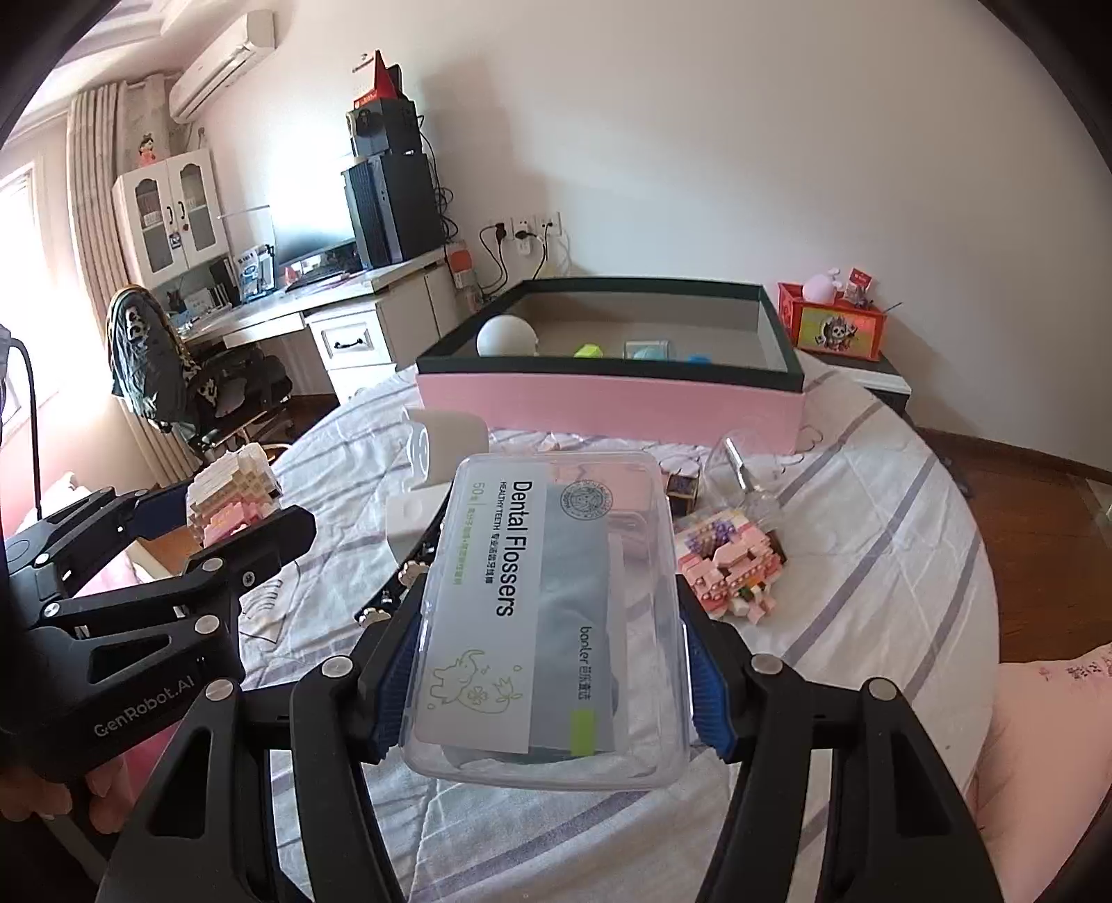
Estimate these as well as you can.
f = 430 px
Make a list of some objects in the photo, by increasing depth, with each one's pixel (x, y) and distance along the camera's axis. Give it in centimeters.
1. white plastic container: [550, 655], 8.5 cm
2. pink toy block model: [244, 475], 12.9 cm
3. pink box: [584, 377], 27.5 cm
4. white ball: [503, 335], 31.1 cm
5. red toy box: [844, 328], 99.3 cm
6. white ball: [820, 289], 99.5 cm
7. white wall cabinet: [360, 343], 112.3 cm

